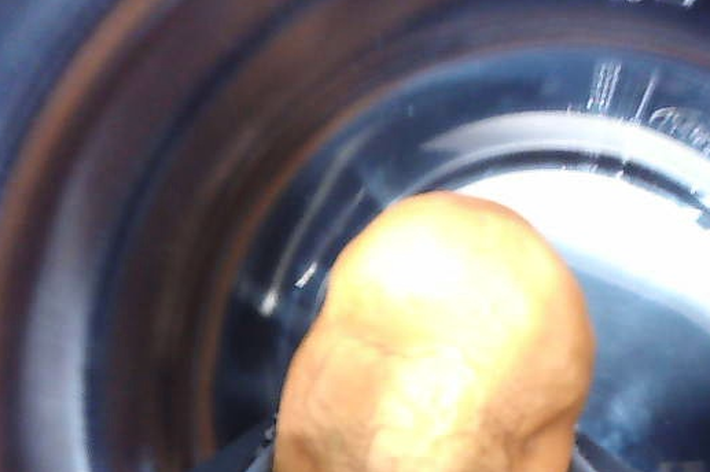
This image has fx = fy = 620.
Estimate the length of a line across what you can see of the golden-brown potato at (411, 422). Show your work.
True size ~ 4.8 cm
Edge pixels: (283, 391), (570, 461)
Size in the image = sqrt((570 - 283)**2 + (461 - 391)**2) = 295 px
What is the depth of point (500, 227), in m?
0.095
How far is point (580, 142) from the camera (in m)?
0.169
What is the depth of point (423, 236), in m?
0.092
